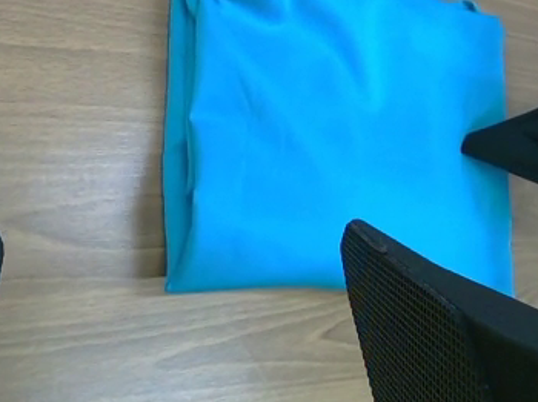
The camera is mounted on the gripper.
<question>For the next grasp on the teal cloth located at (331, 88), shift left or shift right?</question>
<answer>right</answer>
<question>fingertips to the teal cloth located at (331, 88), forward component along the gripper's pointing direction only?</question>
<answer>15.1 cm</answer>
